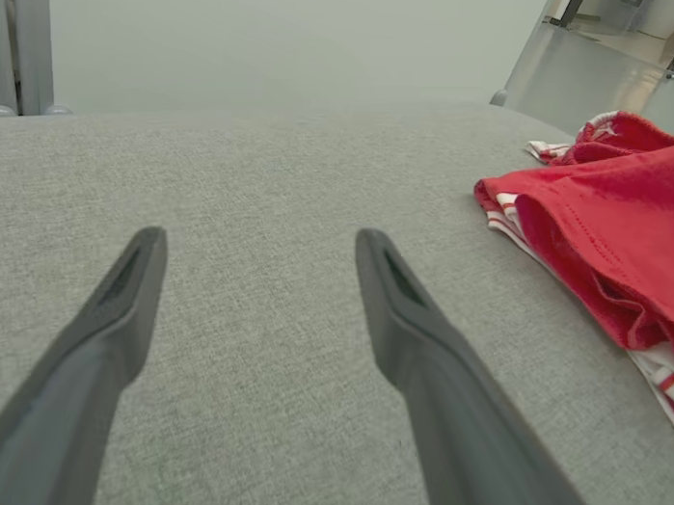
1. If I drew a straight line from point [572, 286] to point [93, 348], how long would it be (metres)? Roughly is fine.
Around 0.25 metres, point to point.
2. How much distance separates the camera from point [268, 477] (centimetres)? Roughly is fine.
14 centimetres or so.
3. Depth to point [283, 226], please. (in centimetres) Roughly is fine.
It's about 24 centimetres away.
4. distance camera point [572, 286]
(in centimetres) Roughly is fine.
I'd estimate 27 centimetres.
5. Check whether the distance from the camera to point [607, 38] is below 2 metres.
No
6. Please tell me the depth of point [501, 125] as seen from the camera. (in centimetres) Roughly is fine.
I'd say 50 centimetres.
